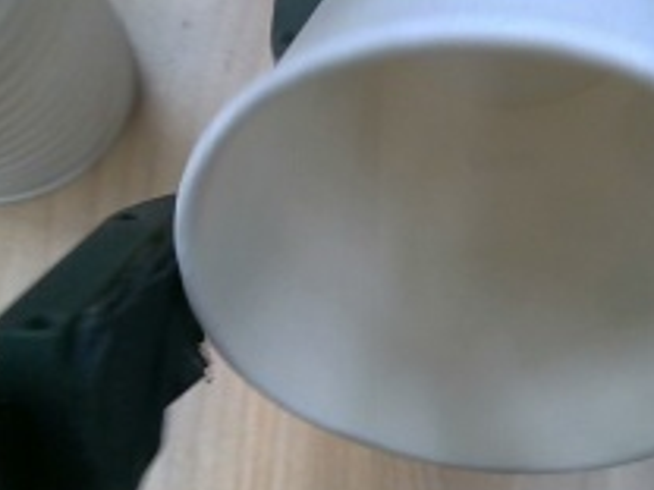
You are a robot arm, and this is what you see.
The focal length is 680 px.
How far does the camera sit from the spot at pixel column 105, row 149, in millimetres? About 192 mm
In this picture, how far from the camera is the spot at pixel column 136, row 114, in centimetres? About 19.6 cm
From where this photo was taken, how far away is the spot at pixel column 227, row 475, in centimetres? About 17.9 cm
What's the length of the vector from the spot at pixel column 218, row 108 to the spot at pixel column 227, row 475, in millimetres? About 100 mm
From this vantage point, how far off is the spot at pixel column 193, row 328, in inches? About 3.4 in
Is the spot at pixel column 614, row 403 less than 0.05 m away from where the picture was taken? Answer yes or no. No
